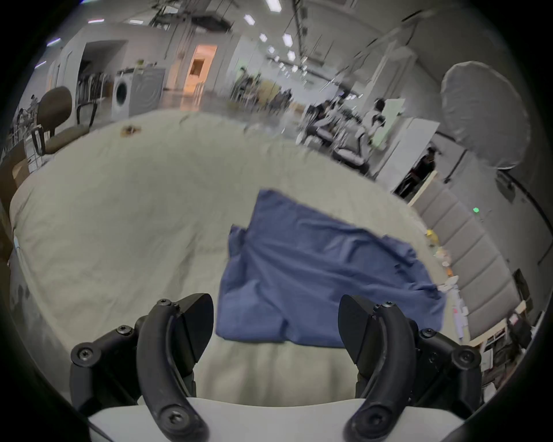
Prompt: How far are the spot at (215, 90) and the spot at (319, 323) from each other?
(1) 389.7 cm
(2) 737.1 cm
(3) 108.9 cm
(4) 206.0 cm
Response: (2)

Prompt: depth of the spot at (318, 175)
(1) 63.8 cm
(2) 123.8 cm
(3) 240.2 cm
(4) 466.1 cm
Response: (1)

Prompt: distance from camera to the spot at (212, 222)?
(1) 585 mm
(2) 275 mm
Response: (2)

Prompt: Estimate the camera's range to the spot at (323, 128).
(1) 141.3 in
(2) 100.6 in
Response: (1)

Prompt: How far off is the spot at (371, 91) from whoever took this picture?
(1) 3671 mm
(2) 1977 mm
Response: (1)

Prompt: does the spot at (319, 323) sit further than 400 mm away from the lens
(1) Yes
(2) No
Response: (2)

